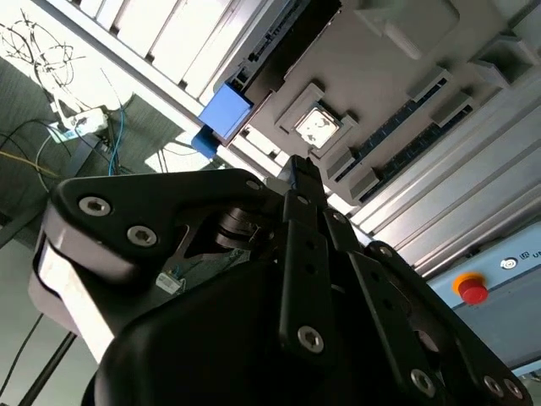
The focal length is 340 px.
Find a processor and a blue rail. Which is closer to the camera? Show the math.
Processor: at (318, 125), depth ≈ 33.4 cm
Blue rail: at (224, 115), depth ≈ 19.2 cm
Depths: 19.2 < 33.4
Answer: blue rail
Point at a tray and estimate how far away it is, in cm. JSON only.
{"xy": [380, 77], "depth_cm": 31.6}
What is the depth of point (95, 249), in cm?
7.3
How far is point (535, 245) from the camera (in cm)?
36.7
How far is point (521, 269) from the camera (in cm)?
38.3
